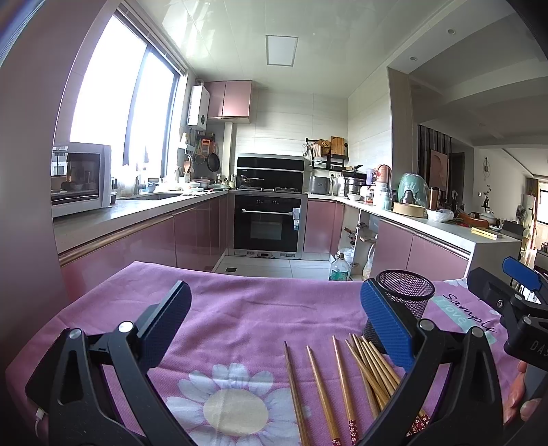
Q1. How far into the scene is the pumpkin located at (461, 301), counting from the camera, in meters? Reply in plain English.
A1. I can't spot any pumpkin.

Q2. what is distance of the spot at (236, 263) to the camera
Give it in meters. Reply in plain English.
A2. The spot at (236, 263) sits about 2.26 metres away.

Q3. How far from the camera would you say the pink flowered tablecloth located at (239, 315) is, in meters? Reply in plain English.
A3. Roughly 0.30 metres from the viewpoint.

